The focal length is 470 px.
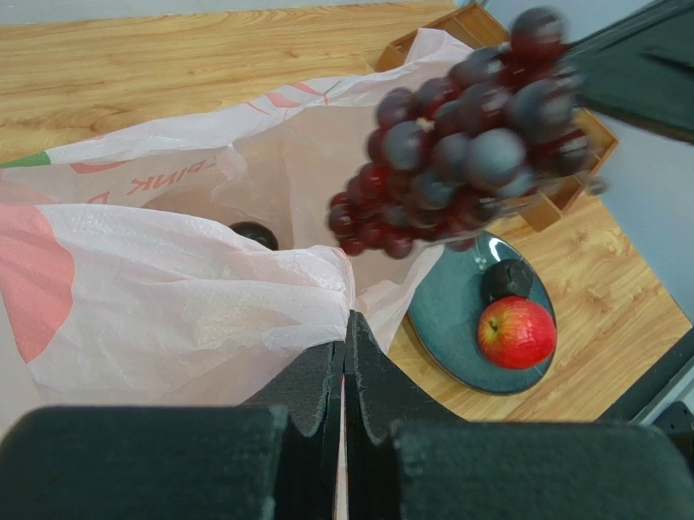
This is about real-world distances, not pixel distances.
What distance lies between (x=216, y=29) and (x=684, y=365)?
82.0cm

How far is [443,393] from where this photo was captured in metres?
0.509

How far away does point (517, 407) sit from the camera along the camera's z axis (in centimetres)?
53.6

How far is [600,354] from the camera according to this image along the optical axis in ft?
2.035

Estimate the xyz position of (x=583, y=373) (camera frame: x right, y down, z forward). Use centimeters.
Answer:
(30.4, 14.5, 59.7)

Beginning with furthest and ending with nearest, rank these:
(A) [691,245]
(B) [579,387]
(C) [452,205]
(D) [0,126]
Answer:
(A) [691,245], (B) [579,387], (D) [0,126], (C) [452,205]

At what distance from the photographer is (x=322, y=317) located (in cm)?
12.0

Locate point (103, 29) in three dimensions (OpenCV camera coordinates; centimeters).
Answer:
(-28.9, -27.3, 55.4)

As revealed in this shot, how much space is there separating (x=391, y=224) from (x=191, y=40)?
503 millimetres

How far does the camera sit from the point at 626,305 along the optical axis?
2.244 feet

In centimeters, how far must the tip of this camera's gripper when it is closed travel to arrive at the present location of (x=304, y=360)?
4.8

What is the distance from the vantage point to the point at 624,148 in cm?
78.1

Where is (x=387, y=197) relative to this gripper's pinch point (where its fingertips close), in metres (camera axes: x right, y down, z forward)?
(0.020, -0.050, 0.073)

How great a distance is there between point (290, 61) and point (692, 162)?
24.53 inches

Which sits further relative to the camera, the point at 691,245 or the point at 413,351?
the point at 691,245

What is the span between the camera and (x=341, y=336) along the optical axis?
122 millimetres

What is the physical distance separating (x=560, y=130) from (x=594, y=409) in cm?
52.8

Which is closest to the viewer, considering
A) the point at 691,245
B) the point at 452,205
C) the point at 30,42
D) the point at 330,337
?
the point at 330,337

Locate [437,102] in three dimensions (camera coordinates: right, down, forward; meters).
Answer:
(0.039, -0.067, 0.200)

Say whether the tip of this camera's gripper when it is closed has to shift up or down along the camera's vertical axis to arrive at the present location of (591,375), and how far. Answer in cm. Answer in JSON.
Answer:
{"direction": "down", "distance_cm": 12.9}

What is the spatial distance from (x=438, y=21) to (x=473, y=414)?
1.939ft

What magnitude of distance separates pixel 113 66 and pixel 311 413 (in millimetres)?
586

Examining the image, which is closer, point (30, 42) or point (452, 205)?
point (452, 205)

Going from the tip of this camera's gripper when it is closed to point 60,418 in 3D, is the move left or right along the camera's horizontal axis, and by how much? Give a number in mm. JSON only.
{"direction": "left", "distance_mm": 20}

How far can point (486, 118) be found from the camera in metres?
0.178

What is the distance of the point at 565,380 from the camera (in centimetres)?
58.1

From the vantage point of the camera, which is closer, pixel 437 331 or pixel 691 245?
pixel 437 331
